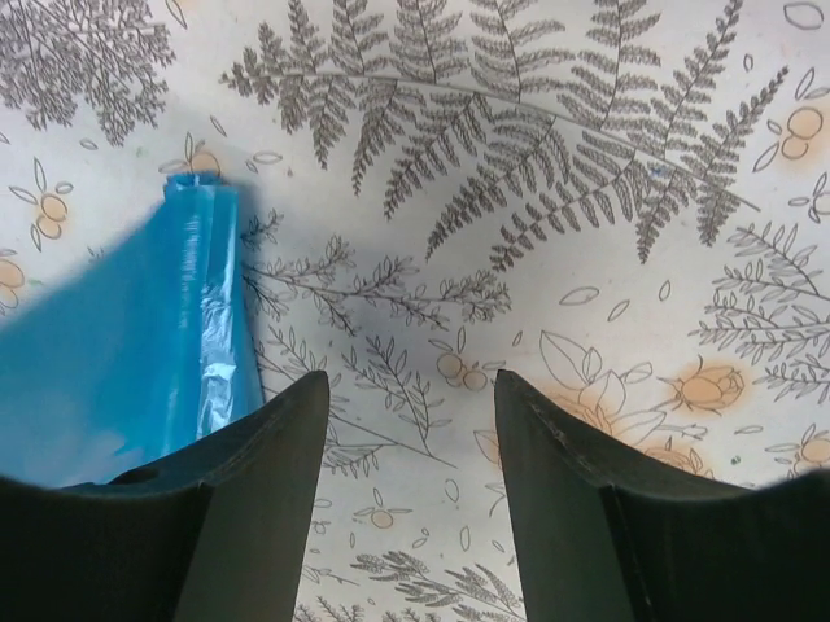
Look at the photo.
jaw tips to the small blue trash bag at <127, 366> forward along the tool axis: 2.7 cm.
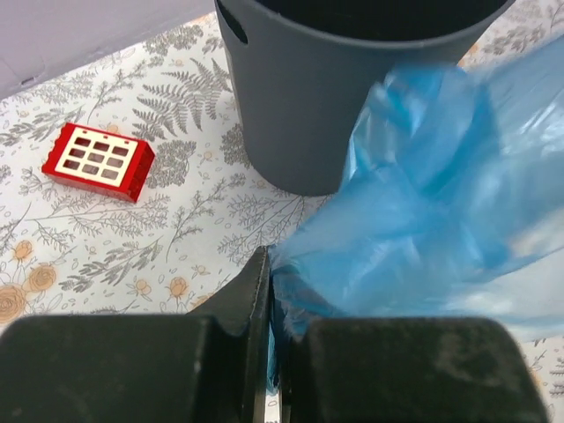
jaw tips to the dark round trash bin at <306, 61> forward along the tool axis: 10.0 cm.
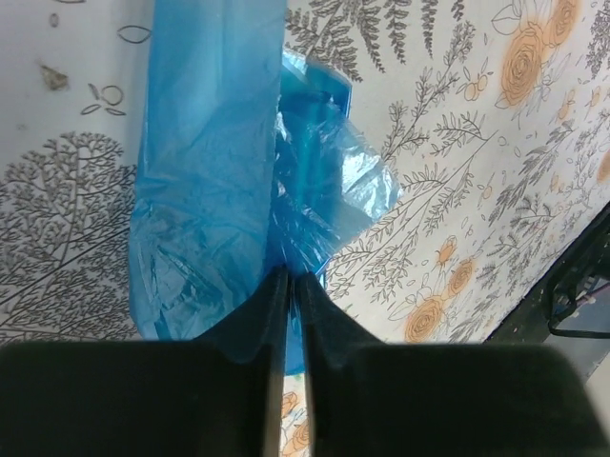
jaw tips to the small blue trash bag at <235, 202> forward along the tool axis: 1.0 cm.
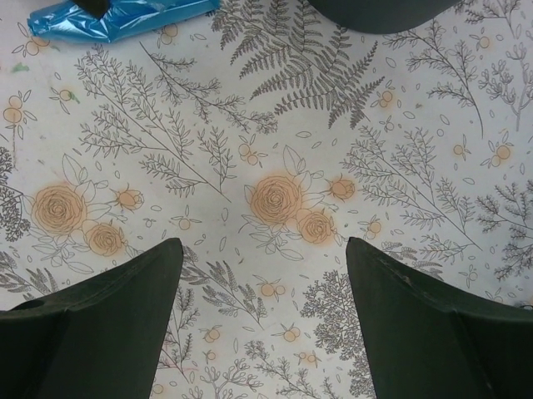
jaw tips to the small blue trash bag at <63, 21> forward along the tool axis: 15.8 cm.
